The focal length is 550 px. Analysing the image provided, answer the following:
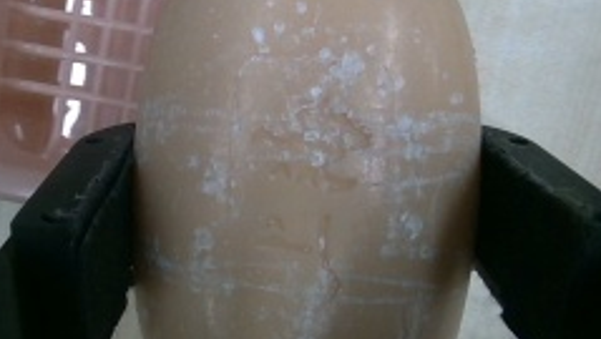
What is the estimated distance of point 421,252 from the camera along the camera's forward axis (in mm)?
81

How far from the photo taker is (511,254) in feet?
0.28

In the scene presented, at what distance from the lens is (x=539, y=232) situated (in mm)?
78

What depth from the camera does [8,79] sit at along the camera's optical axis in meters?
0.13

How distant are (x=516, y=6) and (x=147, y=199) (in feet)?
0.40

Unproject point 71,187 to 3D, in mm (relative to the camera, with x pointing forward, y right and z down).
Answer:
(73, -31, 2)

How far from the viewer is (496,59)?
0.16 m

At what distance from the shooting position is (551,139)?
0.16 metres

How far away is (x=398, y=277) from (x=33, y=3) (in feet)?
0.38

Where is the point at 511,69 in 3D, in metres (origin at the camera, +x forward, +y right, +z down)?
(0.158, 0.059, -0.029)

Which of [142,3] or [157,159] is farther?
[142,3]

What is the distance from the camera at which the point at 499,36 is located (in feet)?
0.51

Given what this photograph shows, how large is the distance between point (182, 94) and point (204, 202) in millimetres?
16

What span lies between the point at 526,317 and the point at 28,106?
0.12 meters

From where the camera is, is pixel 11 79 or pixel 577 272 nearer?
pixel 577 272

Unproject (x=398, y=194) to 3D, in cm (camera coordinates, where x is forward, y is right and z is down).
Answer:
(7.8, 1.3, 0.3)

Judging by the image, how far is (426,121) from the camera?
78 mm

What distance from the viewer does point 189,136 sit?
0.08 metres

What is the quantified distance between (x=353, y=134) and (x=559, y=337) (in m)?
0.04

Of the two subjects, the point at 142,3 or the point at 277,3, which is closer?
the point at 277,3

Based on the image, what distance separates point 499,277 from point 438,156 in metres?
0.02
